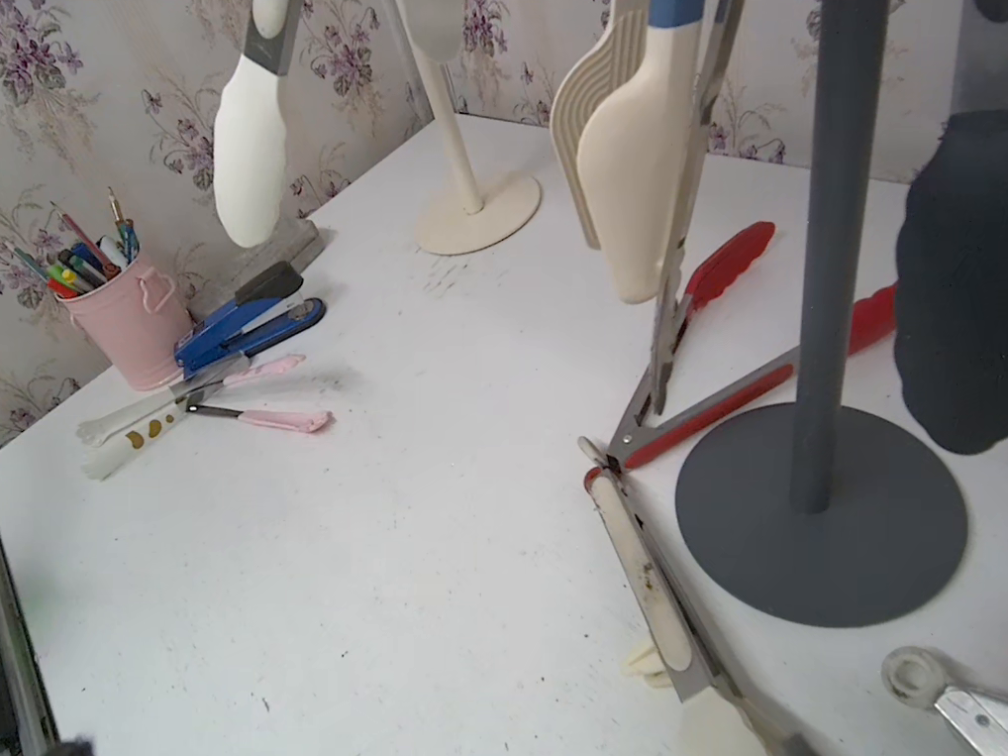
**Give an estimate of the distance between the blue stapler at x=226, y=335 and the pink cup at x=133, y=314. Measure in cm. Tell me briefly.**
Around 8.8 cm, point to point.

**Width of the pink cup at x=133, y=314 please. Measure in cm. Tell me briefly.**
roughly 9.2 cm

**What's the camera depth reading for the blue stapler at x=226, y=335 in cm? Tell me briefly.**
Approximately 66.4 cm.

